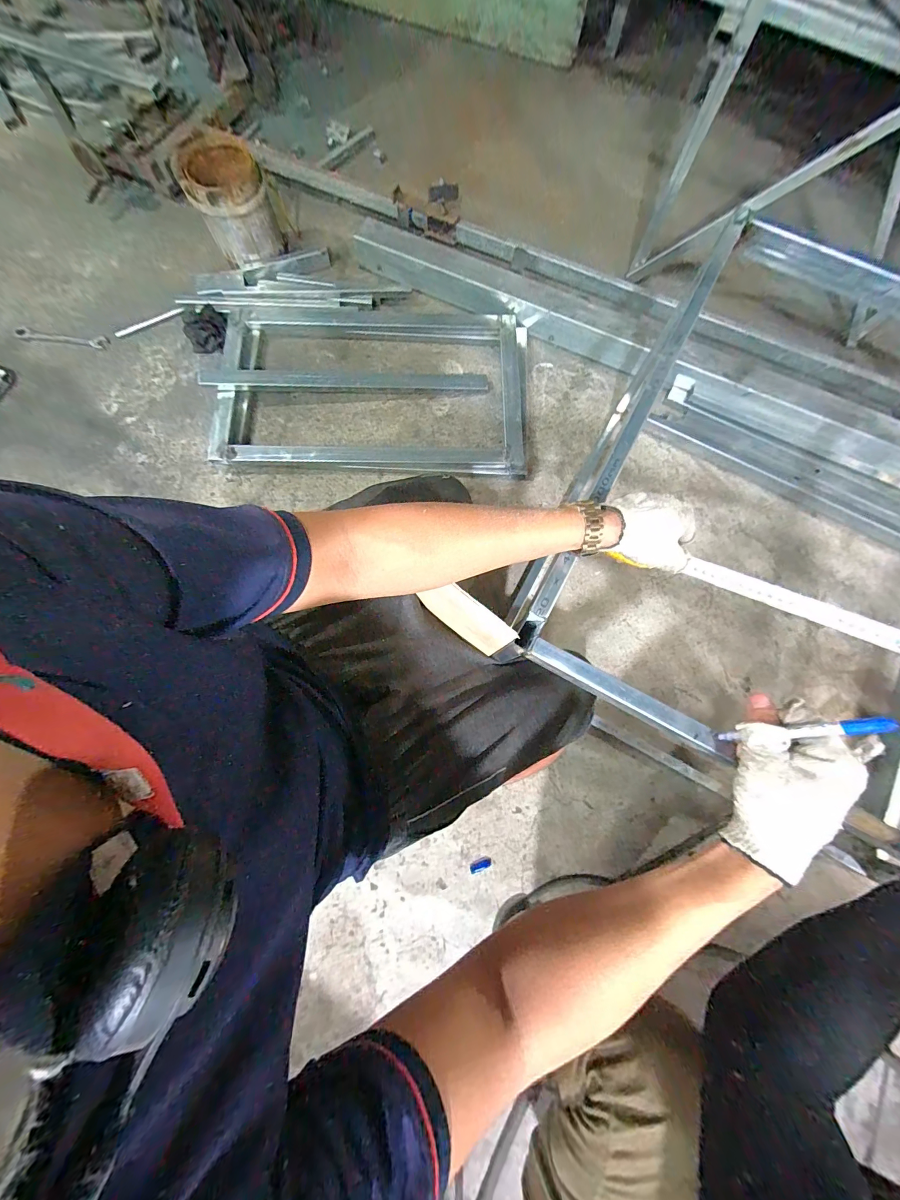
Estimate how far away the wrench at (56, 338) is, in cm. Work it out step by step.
Opposite edges: (13, 334), (110, 344)
Real span across the view ≈ 24.0 cm
Span in the image = √((110 - 13)² + (344 - 334)²) = 98 px
Focal length ≈ 380 px
Depth = focal length × real span / span in the image = 380 × 24.0 / 98 = 93.1 cm
